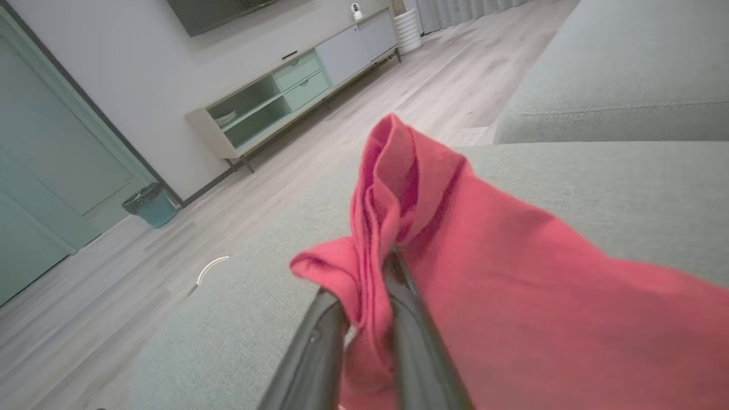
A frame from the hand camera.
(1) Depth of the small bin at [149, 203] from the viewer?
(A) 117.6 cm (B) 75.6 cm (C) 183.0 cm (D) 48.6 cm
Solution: C
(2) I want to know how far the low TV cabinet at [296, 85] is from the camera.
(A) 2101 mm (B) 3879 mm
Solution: A
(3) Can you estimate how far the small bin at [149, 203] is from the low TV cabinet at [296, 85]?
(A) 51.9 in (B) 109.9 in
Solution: A
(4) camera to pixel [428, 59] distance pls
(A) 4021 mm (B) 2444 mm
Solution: B
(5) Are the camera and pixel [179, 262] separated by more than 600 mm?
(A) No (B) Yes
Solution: B
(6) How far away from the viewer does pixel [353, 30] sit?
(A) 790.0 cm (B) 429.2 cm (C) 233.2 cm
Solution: C
